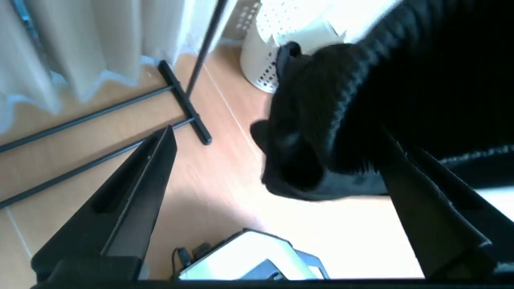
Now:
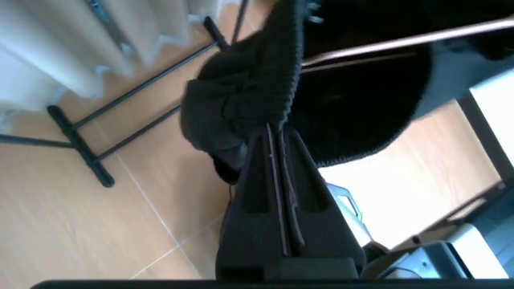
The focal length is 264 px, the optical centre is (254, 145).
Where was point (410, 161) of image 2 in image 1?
[372, 226]
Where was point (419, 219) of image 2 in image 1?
out of view
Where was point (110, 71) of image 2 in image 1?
[28, 102]
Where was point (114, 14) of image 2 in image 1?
[45, 21]
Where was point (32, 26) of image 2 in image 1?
out of view
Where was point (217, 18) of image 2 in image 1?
[173, 63]
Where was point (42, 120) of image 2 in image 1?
out of view
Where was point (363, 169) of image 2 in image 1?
[327, 235]
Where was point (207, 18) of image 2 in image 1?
[163, 62]
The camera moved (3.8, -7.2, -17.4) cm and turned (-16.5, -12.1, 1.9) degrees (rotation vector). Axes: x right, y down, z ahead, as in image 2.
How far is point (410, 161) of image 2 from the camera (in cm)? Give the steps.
In image 1: (372, 226)
Lens distortion: small
Corrected for the turn = (372, 226) rotated by (16.5, 12.1, -1.9) degrees = (441, 147)
Parallax in x = 441 - 410 = 31 px
Pixels from centre = 441 - 254 = 187 px
Depth = (focal length * move right - pixels from centre * move ahead) / parallax = (264 * 3.8 - 187 * (-17.4)) / 31 = (1003.2 - (-3253.8)) / 31 = 4257 / 31 = 137.3 cm
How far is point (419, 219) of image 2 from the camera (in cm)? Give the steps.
In image 1: out of view, so can't triangulate
Depth by eye ≈ 135.5 cm
